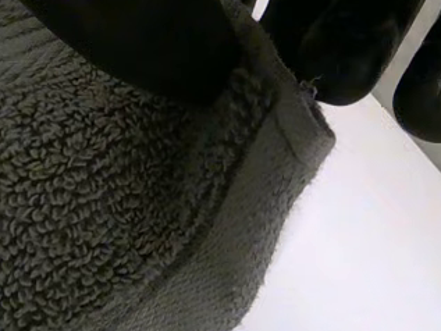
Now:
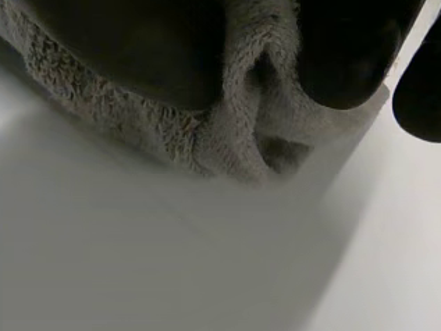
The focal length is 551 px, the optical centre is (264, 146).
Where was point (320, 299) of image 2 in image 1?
out of view
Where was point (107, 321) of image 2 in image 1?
out of view
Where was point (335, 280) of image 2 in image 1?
out of view
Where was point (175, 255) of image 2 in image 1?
out of view
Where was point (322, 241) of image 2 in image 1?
out of view
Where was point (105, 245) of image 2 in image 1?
out of view
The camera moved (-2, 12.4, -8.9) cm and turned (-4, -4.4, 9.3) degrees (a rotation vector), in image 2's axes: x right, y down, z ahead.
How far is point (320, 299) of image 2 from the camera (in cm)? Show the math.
Match in image 1: out of view, so can't triangulate
Depth ≈ 15.5 cm
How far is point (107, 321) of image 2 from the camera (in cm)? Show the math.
Match in image 1: out of view, so can't triangulate
Depth ≈ 11.6 cm
